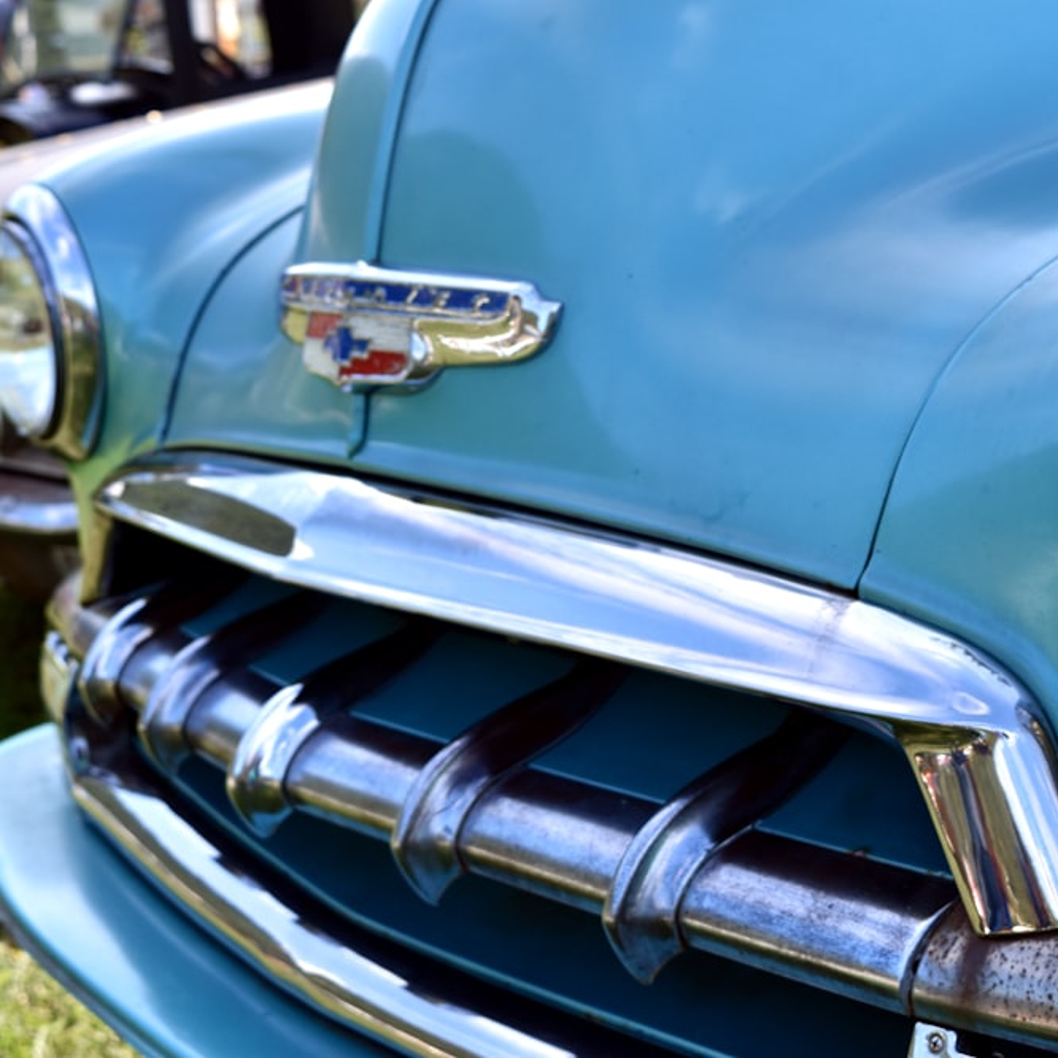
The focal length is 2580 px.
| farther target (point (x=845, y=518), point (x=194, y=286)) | Point (x=194, y=286). |
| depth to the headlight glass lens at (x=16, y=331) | 214 cm. |
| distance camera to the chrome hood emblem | 178 cm. |
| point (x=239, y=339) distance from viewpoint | 200 cm. |
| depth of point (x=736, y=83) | 169 cm. |
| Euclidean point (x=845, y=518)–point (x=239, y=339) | 65 cm. |
